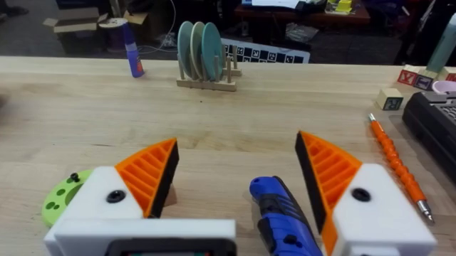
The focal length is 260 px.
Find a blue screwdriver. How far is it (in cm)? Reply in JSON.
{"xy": [286, 220], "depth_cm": 27.1}
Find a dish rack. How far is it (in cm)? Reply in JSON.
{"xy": [205, 60], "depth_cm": 50.6}
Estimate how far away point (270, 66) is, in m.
0.63
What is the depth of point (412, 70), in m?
0.55
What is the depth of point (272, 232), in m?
0.27
